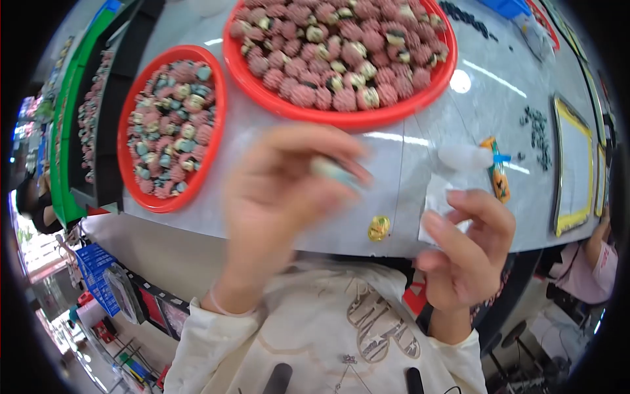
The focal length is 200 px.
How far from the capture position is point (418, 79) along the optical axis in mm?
134

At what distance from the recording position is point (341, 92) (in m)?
0.15

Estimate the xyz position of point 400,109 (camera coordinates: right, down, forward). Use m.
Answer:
(0.066, -0.069, 0.142)

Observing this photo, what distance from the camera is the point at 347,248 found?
194 millimetres

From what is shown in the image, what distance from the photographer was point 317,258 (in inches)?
13.30

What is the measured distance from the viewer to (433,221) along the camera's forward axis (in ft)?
0.30

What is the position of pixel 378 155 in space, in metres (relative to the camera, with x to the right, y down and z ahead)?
(0.054, -0.036, 0.175)

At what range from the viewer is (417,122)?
0.553 feet

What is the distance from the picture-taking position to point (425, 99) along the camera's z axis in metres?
0.14

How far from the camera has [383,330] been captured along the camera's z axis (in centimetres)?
18.8

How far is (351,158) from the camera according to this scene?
0.347ft
